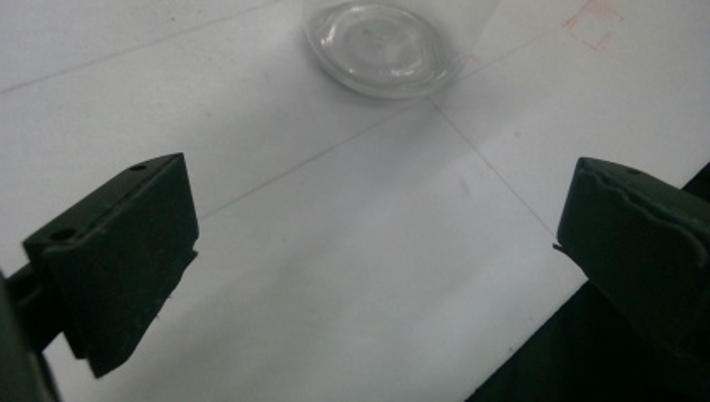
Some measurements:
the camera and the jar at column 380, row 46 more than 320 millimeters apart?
no
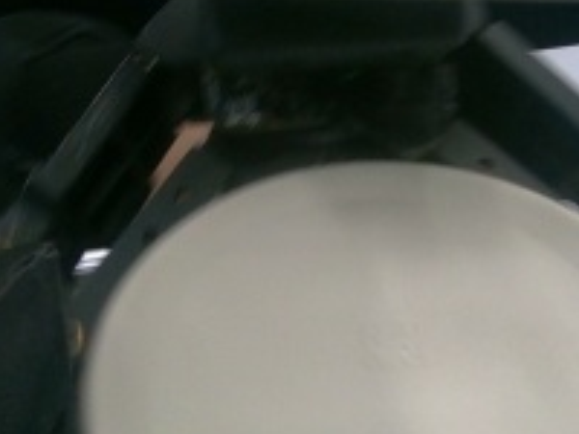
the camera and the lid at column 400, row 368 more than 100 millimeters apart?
no
